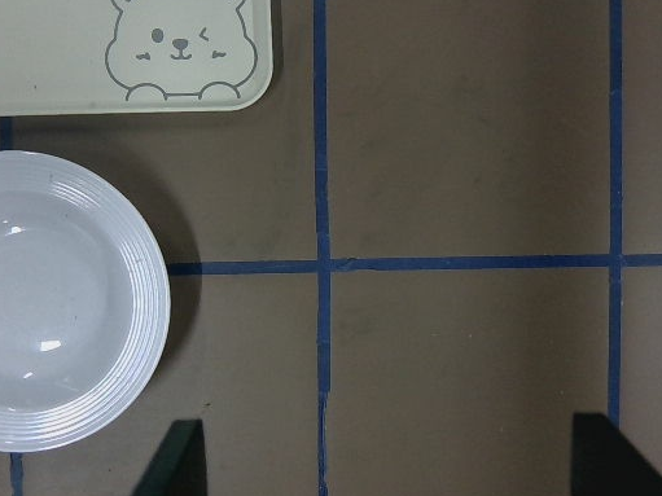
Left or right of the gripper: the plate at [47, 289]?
left
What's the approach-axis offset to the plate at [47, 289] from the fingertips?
11.9 inches
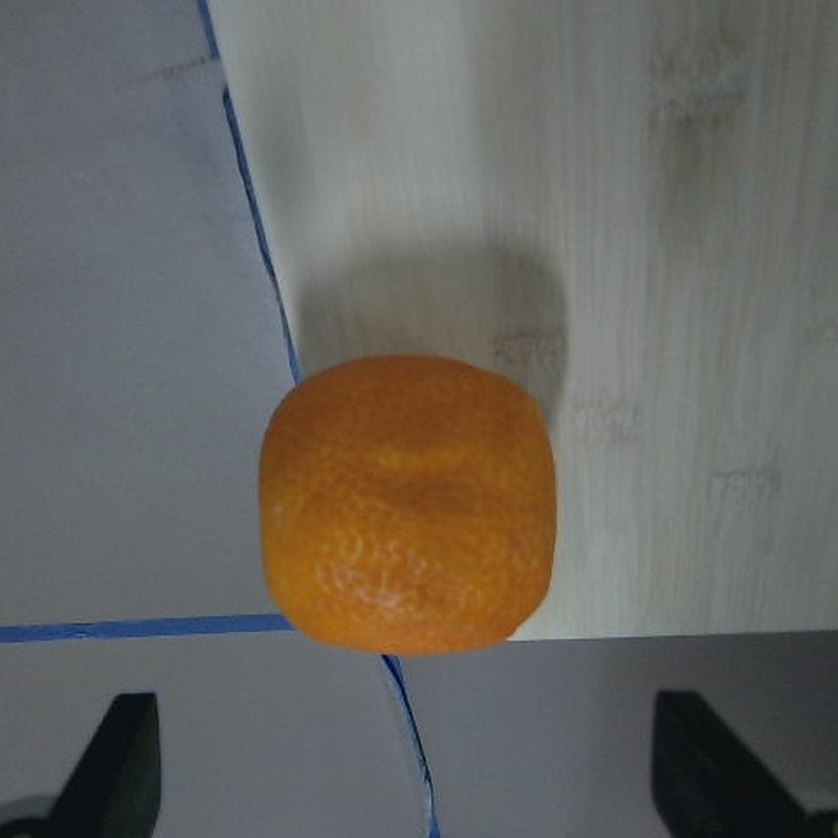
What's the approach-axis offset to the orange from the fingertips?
0.5 inches
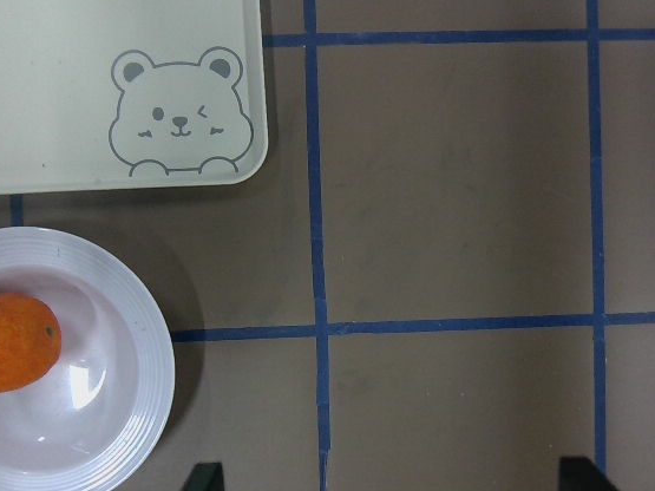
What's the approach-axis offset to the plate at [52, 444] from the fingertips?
10.8 inches
